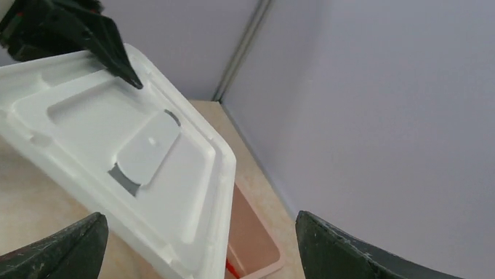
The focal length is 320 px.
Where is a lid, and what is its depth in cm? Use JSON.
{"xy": [121, 141], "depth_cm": 28.8}
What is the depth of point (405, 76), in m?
0.600
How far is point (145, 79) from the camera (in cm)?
40.0
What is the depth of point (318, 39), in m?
0.751
